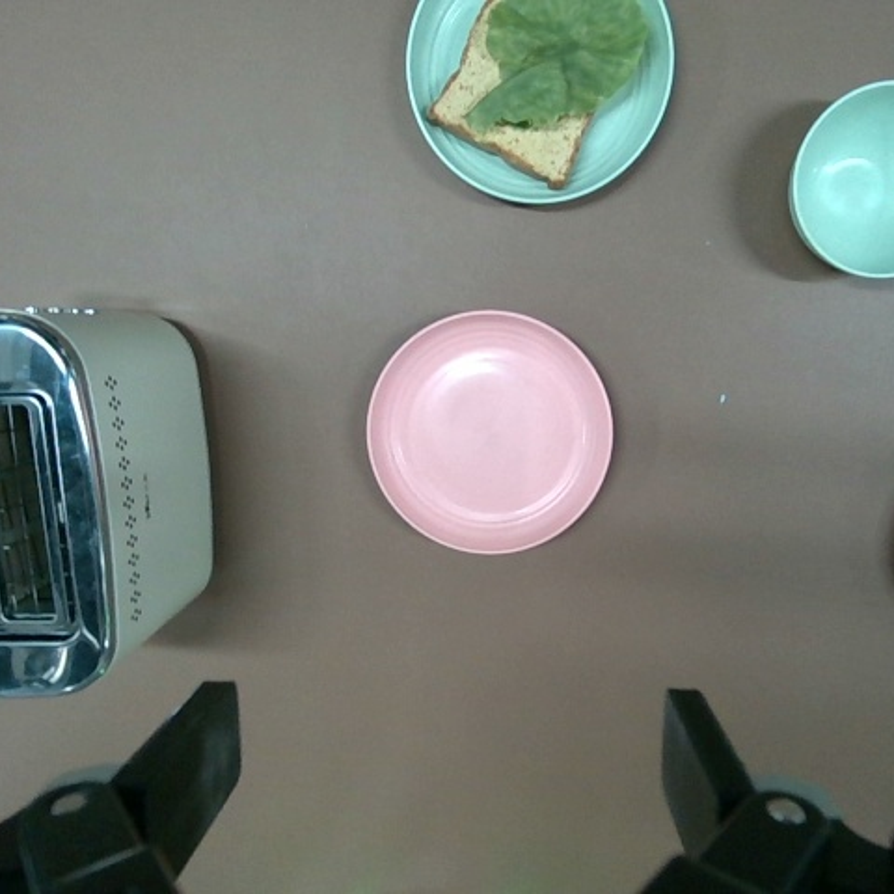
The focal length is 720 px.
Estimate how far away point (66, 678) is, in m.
0.473
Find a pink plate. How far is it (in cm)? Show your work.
Location: (488, 429)
Opposite edges: (365, 433), (613, 433)
Apparent size = 613 - 365 = 248 px
Physical size ≈ 20.3 cm
Depth = focal length * physical size / apparent size = 720 * 20.3 / 248 = 58.9 cm
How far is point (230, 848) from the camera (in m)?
0.677
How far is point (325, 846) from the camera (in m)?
0.673
